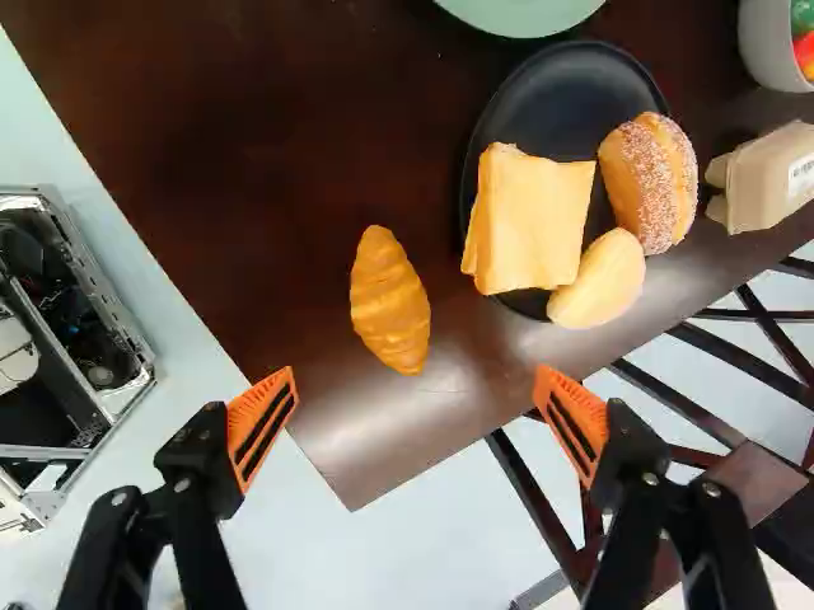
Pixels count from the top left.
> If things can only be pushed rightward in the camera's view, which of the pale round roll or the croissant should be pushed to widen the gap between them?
the pale round roll
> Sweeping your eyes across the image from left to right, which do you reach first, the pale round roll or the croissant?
the croissant
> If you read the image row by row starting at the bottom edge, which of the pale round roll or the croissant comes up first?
the croissant
